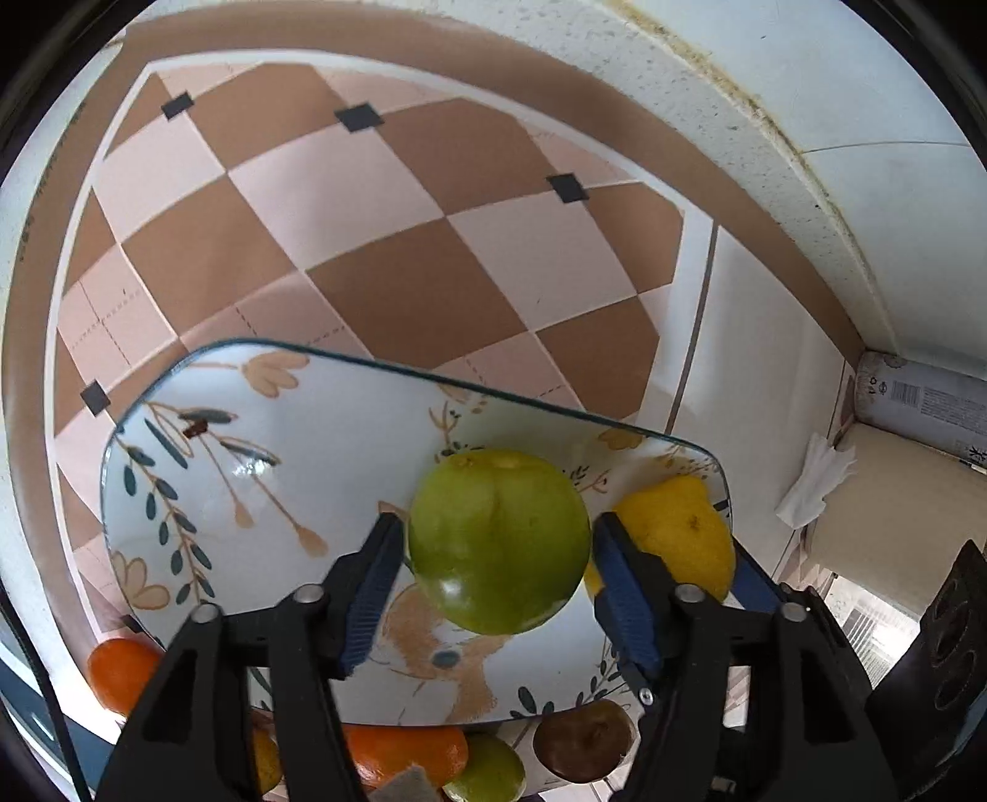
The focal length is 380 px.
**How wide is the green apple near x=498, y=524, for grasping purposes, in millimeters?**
52 mm

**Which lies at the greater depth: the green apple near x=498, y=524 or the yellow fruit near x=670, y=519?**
the yellow fruit

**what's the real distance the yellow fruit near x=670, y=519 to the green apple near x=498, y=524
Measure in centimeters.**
6.4 cm

